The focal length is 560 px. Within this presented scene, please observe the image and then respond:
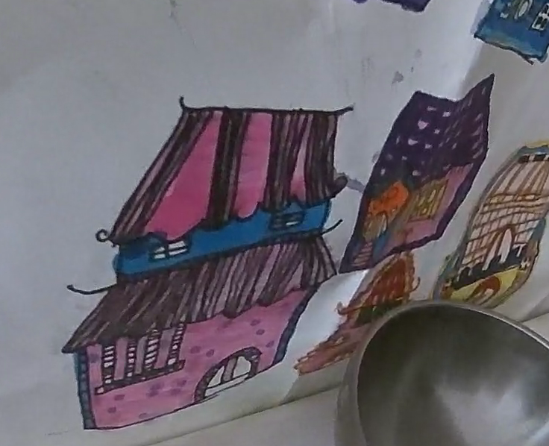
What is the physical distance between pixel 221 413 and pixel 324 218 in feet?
0.283

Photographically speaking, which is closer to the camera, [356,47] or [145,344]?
[356,47]

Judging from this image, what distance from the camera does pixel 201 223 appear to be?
132mm

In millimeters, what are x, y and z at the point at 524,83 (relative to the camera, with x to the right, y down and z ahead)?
(83, -50, 170)

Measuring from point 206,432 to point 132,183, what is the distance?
110 mm

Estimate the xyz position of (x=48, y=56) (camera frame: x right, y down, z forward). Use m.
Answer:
(-0.038, -0.030, 0.089)

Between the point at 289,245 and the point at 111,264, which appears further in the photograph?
the point at 289,245

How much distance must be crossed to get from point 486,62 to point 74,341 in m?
0.138

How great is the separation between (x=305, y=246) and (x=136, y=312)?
1.97 inches

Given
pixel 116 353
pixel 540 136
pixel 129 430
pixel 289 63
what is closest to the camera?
pixel 289 63

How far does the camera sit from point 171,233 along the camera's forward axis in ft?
0.423

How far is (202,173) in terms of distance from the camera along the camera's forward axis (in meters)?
0.123

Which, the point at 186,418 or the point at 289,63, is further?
the point at 186,418

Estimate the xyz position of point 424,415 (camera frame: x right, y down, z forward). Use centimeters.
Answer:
(5.6, 6.8, 19.0)

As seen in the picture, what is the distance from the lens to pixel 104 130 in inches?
4.11

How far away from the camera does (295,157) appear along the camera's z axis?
0.135 m

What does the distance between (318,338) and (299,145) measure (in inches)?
3.38

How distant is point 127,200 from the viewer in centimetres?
11.7

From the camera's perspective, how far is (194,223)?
0.429 feet

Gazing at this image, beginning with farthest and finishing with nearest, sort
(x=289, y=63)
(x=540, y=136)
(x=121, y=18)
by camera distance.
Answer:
1. (x=540, y=136)
2. (x=289, y=63)
3. (x=121, y=18)

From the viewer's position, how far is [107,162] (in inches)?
4.28

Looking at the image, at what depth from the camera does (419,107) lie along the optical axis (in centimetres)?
14.8

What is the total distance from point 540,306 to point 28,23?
1.042 feet
